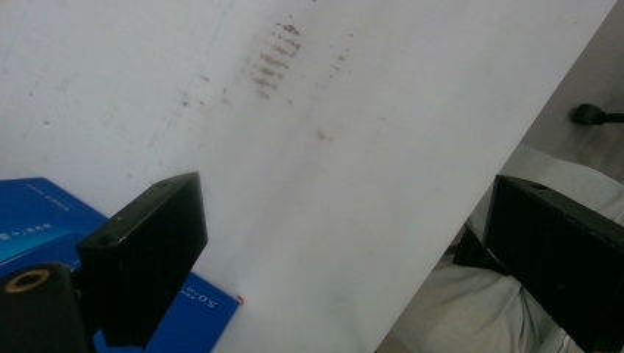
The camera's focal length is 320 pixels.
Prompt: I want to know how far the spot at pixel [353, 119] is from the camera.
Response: Roughly 30.3 cm from the viewpoint.

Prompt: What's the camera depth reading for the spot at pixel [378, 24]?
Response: It's roughly 29.3 cm from the lens.

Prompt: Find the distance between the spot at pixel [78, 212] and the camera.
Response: Somewhere near 30.6 cm.

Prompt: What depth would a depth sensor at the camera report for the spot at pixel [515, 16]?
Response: It's about 28.6 cm away.

